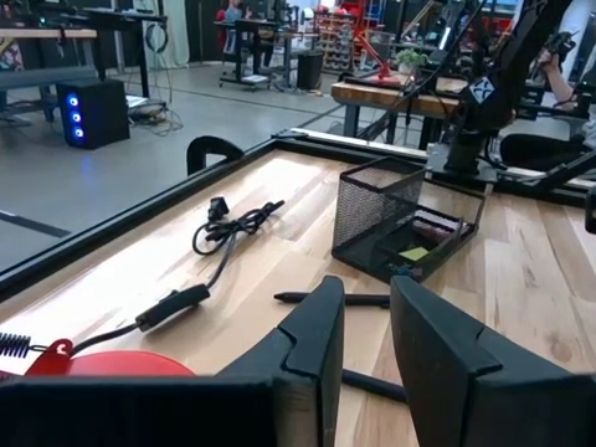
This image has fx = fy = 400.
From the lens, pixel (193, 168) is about 72.0cm away.
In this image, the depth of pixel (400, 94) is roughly 158.8cm.
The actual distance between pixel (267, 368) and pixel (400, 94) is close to 167.2cm.
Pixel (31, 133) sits 349.7cm from the camera.
